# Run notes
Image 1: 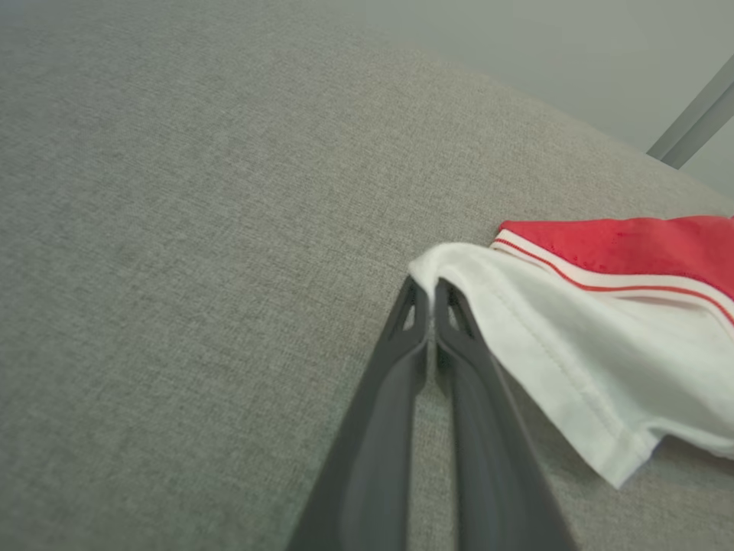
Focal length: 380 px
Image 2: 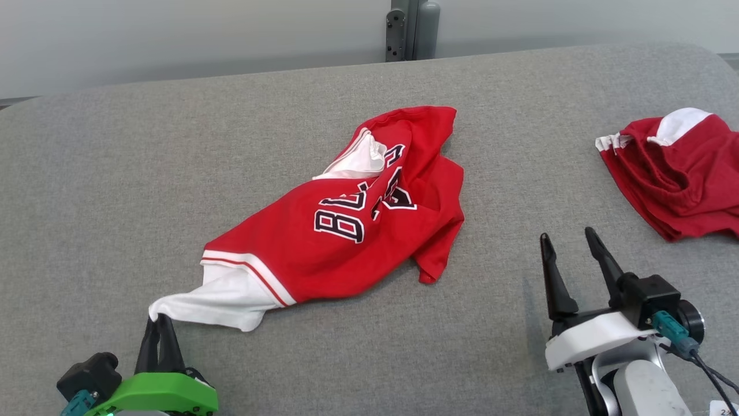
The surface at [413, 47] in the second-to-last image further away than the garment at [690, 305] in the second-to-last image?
yes
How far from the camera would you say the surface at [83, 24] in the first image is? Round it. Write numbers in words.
twenty-three centimetres
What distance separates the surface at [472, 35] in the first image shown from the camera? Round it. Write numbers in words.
fifty-seven centimetres
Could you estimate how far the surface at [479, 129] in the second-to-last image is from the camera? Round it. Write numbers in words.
twenty-four centimetres
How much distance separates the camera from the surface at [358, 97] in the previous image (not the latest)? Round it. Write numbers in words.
twenty-three centimetres
